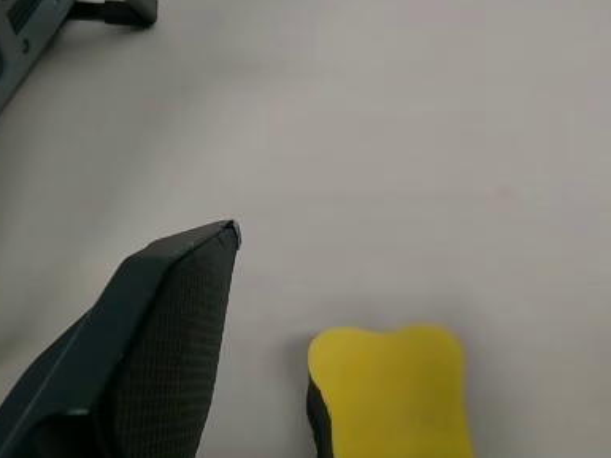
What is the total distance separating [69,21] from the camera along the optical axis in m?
0.258

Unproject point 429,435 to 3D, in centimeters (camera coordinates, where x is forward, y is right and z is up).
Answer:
(13.3, 2.6, -4.3)

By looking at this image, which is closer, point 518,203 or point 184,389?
point 184,389

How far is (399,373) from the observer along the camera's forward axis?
0.464ft

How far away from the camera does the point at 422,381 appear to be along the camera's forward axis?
0.140 meters

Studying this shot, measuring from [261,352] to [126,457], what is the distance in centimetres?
9.7

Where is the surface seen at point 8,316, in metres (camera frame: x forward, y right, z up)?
(0.169, -0.075, -0.022)

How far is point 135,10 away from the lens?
0.246 m

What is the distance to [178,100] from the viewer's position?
22.7cm

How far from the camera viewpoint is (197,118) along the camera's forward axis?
221 mm

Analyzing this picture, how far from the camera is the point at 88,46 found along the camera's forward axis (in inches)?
9.74

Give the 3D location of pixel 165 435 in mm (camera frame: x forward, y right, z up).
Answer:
(74, -16, -23)

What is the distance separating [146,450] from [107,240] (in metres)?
0.122

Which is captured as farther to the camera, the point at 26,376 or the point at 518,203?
the point at 518,203

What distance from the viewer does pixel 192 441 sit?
0.280 feet

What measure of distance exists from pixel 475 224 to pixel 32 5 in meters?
0.166

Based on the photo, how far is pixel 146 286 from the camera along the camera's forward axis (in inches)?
2.95

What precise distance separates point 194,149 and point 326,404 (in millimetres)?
105

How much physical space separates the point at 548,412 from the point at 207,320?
94mm

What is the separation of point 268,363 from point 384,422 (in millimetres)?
37
